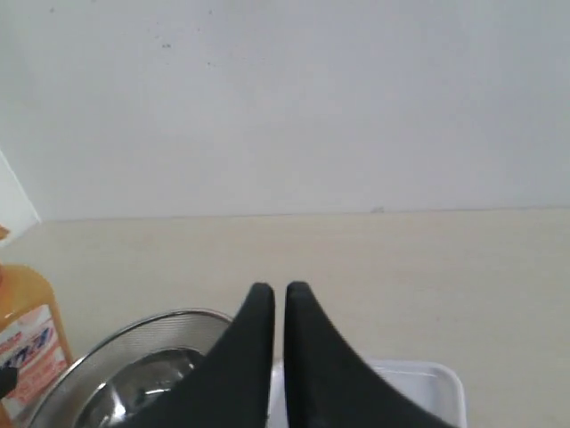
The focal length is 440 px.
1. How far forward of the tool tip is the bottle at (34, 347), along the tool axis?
approx. 23 centimetres
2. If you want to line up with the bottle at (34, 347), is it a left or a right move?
left
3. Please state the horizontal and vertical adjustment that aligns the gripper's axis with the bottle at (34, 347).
left 22 centimetres, down 20 centimetres
